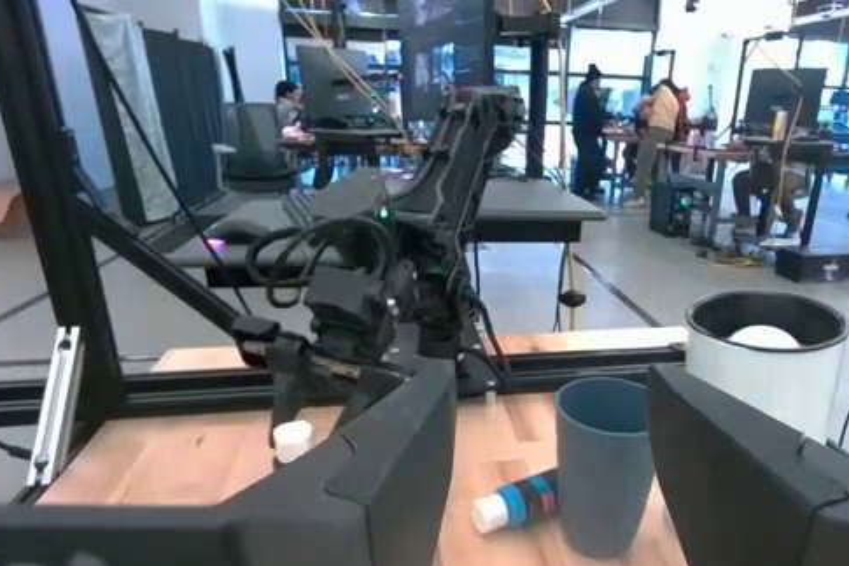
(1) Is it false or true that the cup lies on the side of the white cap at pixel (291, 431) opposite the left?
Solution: true
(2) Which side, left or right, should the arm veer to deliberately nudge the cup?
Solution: right
